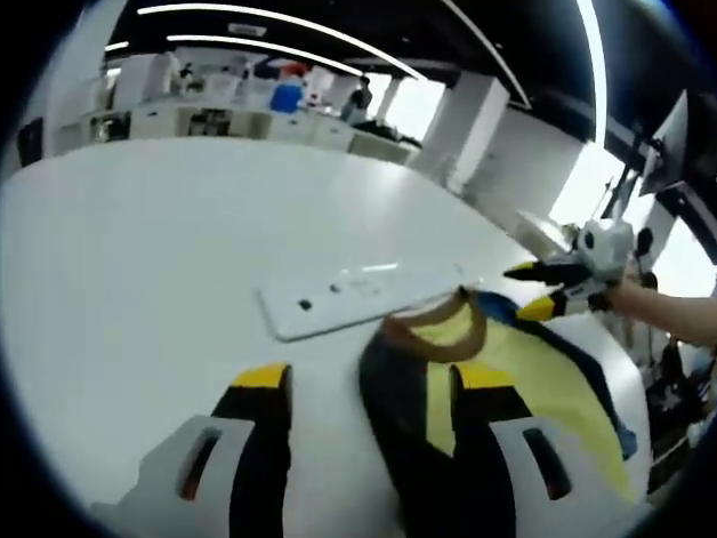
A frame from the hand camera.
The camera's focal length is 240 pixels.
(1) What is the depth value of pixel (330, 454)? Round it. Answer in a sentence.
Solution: The distance between the lens and pixel (330, 454) is 0.10 m.
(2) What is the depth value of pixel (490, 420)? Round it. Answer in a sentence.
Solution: The distance between the lens and pixel (490, 420) is 0.06 m.
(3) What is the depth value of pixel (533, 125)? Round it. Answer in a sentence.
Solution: The distance between the lens and pixel (533, 125) is 3.08 m.
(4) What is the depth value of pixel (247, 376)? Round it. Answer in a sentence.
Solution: The distance between the lens and pixel (247, 376) is 0.09 m.
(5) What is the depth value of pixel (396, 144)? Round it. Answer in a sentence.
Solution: The distance between the lens and pixel (396, 144) is 2.32 m.
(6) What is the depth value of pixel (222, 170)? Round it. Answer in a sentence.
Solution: The distance between the lens and pixel (222, 170) is 0.34 m.
